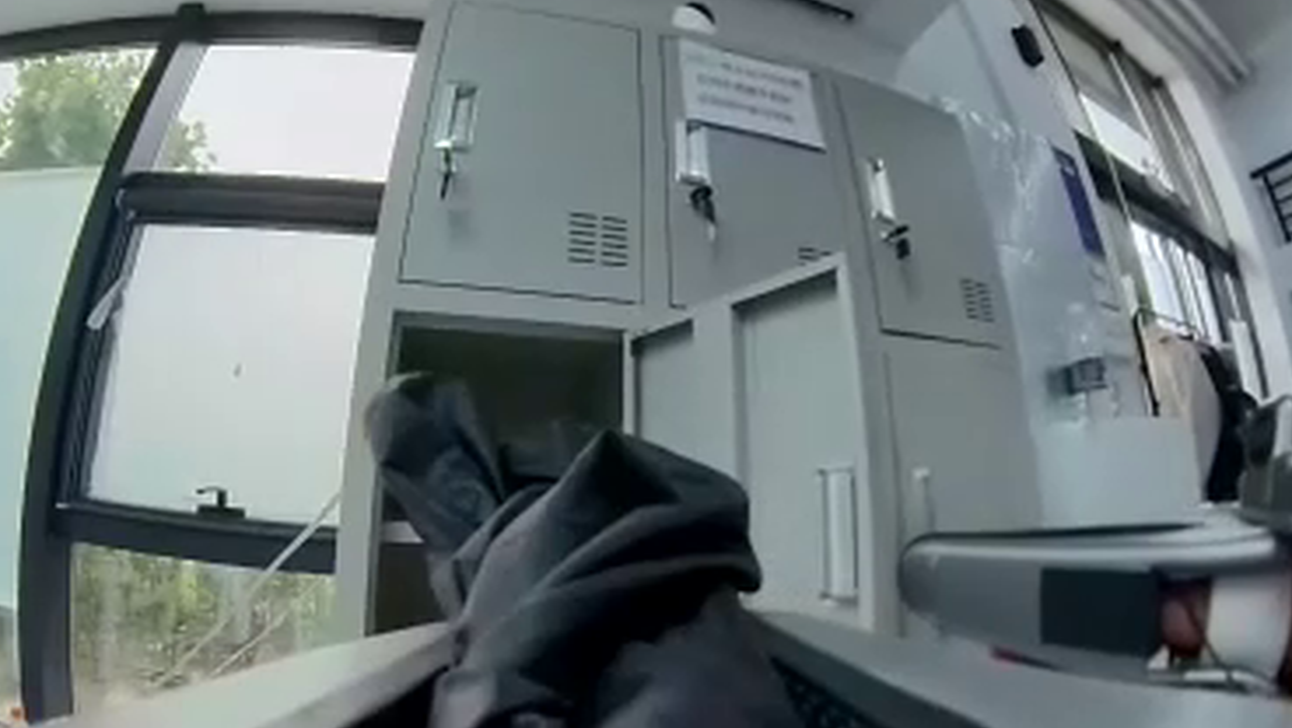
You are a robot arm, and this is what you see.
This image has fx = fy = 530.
Q: Set the gripper width for the locker at pixel (x=530, y=166): how wide is it (cm)? Format: JSON
A: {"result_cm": 25.0}
